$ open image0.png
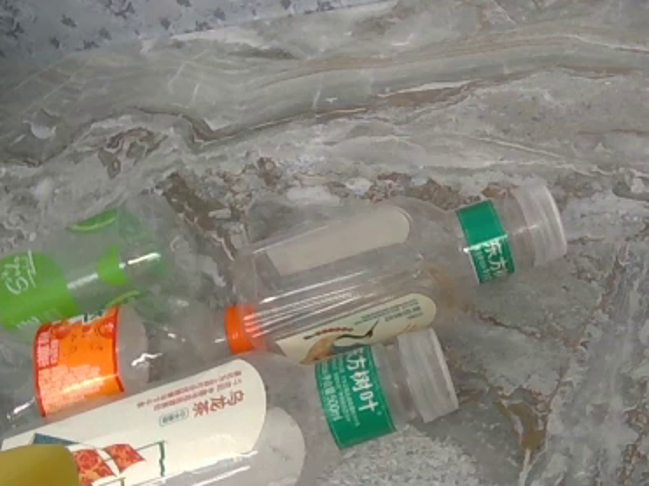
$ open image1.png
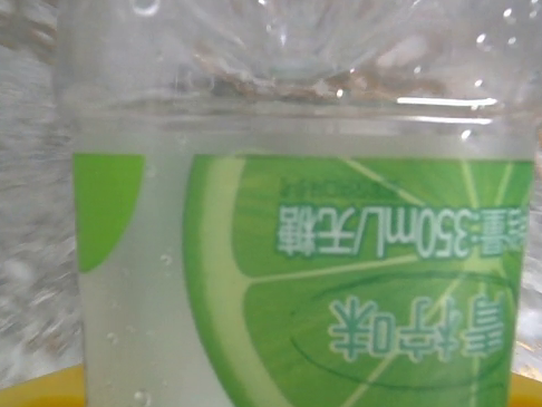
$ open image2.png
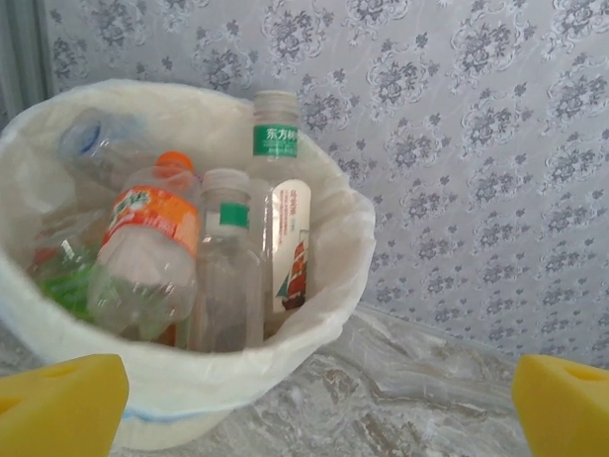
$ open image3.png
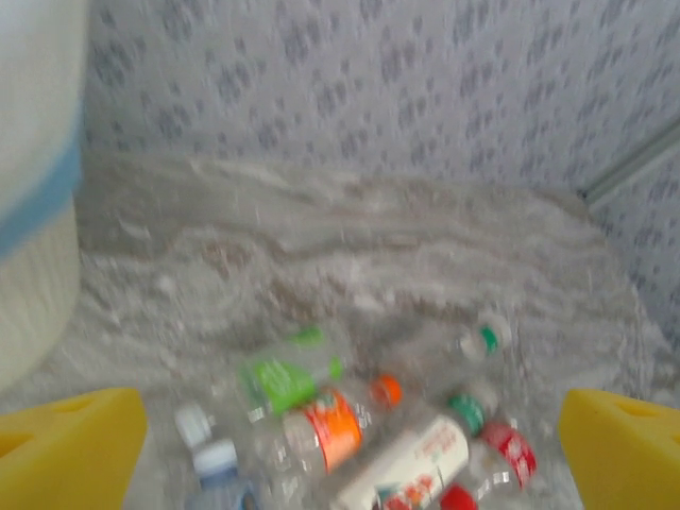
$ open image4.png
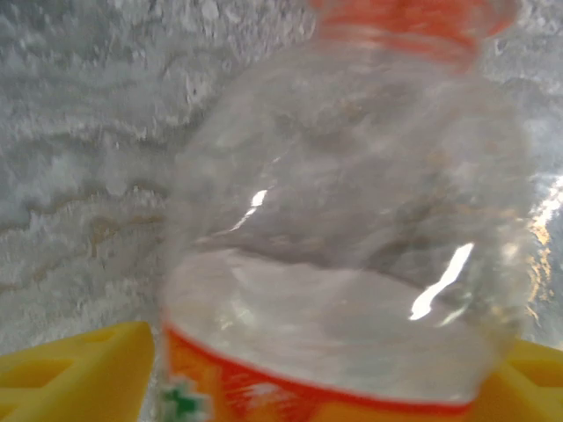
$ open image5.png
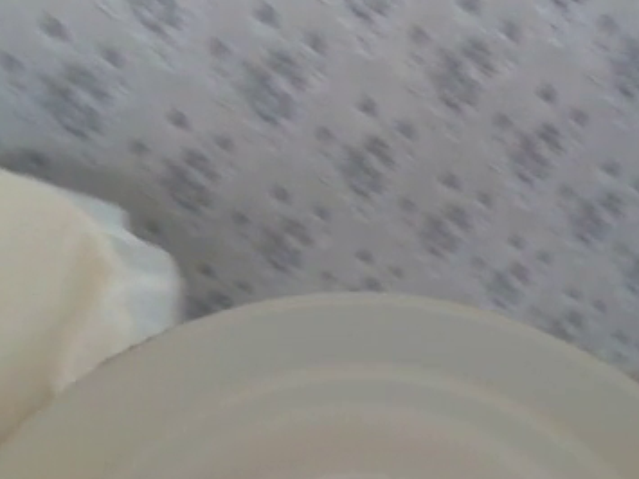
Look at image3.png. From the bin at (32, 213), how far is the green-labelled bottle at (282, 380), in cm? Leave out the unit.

21.8

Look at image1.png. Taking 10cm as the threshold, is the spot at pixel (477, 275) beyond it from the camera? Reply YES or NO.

NO.

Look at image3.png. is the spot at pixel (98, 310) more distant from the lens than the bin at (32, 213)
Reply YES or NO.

YES.

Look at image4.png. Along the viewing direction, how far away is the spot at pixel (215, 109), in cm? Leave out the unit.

8.3

